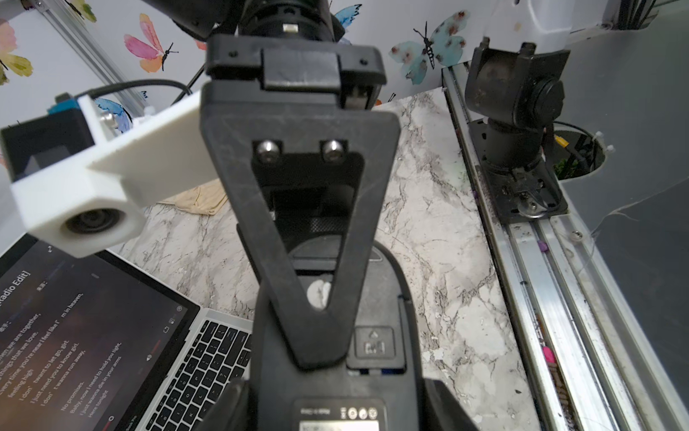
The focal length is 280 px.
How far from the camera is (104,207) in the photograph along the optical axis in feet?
0.325

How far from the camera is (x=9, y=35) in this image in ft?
1.614

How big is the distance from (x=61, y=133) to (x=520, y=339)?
1.209 ft

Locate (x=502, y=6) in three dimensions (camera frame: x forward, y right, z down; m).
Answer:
(0.308, 0.159, -0.199)

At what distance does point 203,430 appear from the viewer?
67 mm

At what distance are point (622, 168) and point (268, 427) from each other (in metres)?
0.468

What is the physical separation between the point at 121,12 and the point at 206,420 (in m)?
0.769

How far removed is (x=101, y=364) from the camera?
299mm

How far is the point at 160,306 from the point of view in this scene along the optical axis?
1.166 ft

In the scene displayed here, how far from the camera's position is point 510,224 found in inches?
13.82

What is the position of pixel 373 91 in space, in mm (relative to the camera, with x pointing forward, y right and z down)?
(99, 9, -39)

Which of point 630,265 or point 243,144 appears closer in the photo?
point 243,144

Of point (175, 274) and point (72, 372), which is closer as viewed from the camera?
point (72, 372)

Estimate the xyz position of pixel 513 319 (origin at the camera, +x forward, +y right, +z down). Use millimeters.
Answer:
(304, 179, 104)

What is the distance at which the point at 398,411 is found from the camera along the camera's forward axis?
0.244 feet

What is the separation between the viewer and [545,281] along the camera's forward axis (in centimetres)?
30.0

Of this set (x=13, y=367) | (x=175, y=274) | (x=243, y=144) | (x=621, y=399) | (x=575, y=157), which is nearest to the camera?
(x=243, y=144)

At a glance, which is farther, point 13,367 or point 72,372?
point 72,372

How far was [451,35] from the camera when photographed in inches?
22.89

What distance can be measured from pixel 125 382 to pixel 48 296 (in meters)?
0.122

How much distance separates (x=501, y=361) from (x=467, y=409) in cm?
5.3

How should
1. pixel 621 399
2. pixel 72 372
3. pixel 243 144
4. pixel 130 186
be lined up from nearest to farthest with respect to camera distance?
pixel 243 144 < pixel 130 186 < pixel 621 399 < pixel 72 372

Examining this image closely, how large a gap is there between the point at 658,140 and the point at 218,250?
2.069 ft
